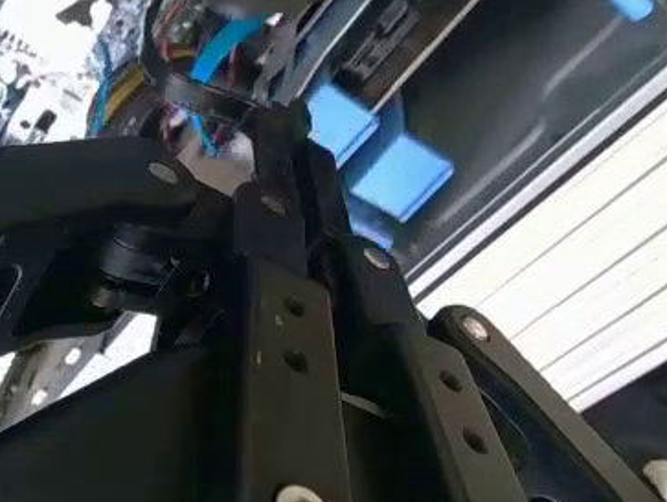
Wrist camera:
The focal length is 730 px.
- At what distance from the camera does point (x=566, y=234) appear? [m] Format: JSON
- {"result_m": 0.433}
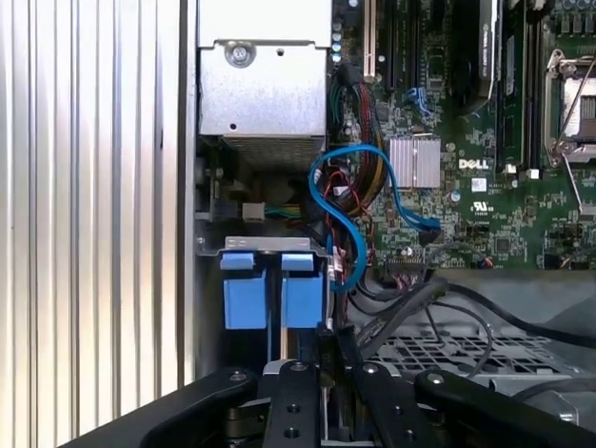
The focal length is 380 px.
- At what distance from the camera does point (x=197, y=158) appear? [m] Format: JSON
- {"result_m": 0.192}
